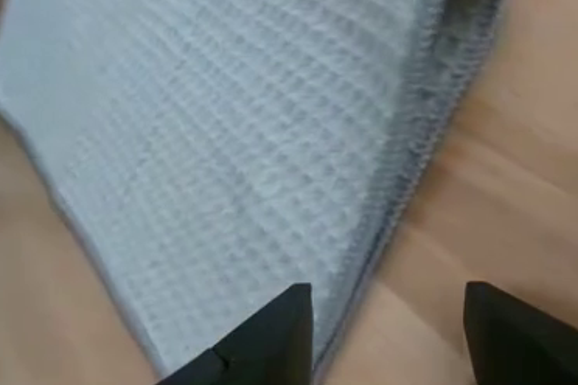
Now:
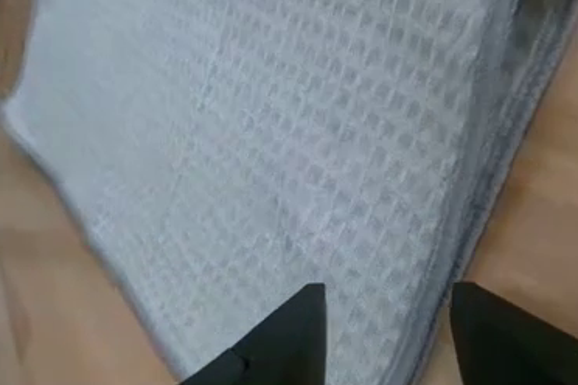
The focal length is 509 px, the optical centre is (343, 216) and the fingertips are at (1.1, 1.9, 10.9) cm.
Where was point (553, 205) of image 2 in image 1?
[469, 187]
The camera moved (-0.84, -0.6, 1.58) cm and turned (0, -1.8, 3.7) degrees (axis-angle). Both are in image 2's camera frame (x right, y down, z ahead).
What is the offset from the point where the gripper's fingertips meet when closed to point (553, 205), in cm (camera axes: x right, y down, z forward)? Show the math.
Match in image 1: (469, 187)
Lens distortion: small
Corrected for the turn = (469, 187) rotated by (0, 1.8, -3.7) degrees = (484, 178)
Parallax in x = 484 - 553 = -69 px
Pixels from centre = 484 - 343 = 141 px
Depth = (focal length * move right - pixels from centre * move ahead) / parallax = (509 * (-0.84) - 141 * 1.58) / (-69) = (-427.56 - 222.78) / (-69) = -650.34 / (-69) = 9.4 cm
Right of the camera = (x - centre x) * depth / focal length = (553 - 343) * 9.4 / 509 = 3.9 cm
Down from the camera = (y - centre y) * depth / focal length = (205 - 216) * 9.4 / 509 = -0.2 cm
From the fingertips = (right, down, depth) - fingertips = (3.9, -0.2, 9.4) - (1.1, 1.9, 10.9) = (2.8, -2.1, -1.5) cm
Between the fingers? no
